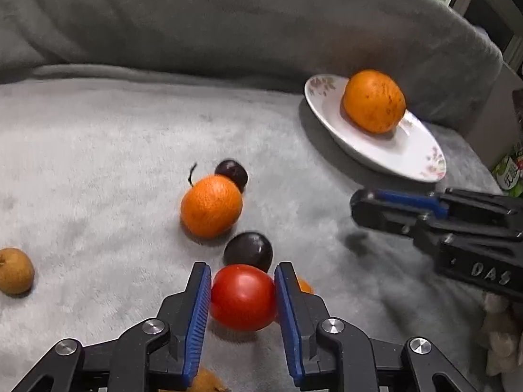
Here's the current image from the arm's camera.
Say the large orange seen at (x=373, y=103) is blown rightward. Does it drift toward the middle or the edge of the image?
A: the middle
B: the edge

B

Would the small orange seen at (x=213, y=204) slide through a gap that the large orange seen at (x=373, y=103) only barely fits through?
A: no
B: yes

B

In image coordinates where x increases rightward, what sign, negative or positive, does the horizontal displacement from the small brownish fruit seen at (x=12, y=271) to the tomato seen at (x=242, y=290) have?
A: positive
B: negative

A

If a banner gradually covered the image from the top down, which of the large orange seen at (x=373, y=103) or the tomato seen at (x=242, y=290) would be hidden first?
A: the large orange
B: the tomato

A

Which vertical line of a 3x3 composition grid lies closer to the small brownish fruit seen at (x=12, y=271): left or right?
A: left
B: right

A

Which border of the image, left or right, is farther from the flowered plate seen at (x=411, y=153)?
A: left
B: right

A

